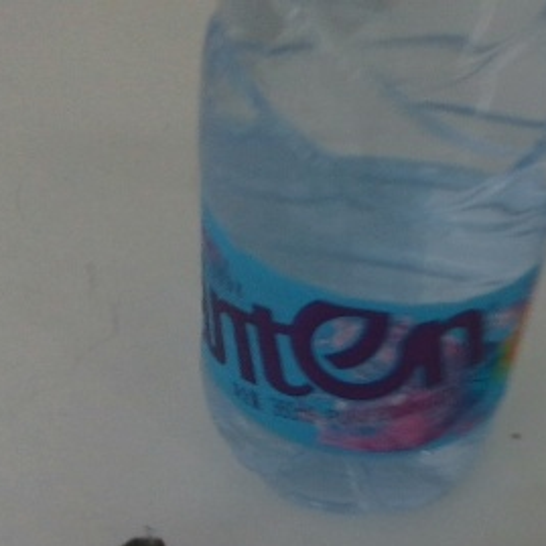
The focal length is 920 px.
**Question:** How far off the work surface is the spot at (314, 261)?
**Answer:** 2.8 in

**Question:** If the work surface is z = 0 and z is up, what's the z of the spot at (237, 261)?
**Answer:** 2.4 in

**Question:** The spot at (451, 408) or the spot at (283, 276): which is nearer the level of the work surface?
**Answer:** The spot at (451, 408)

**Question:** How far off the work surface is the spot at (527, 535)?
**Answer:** 0.0 in

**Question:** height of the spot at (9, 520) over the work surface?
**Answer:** 0.0 in

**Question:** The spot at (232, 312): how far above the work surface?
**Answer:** 2.0 in

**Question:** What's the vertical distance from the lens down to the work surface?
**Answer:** 6.1 in

